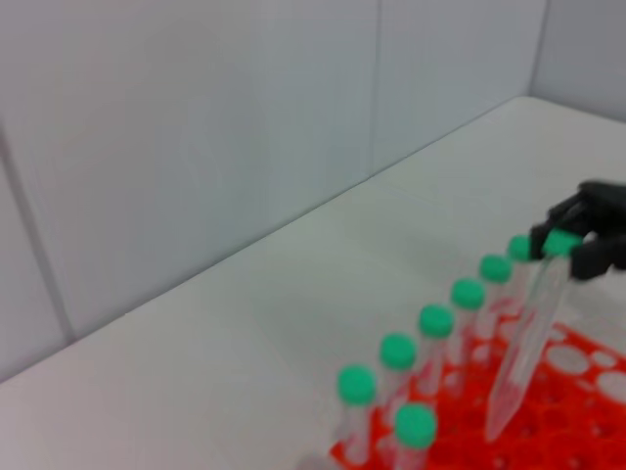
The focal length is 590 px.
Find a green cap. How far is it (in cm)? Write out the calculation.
Pixel: (416, 420)
Edges: (416, 404), (416, 447)
Span in pixels = 447 - 404 = 43 px
Real span ≈ 2.0 cm
Distance = focal length × real span / span in pixels = 590 × 2.0 / 43 = 27.4 cm
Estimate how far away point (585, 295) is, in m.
0.552
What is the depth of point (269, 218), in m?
0.621
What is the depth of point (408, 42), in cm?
65.7
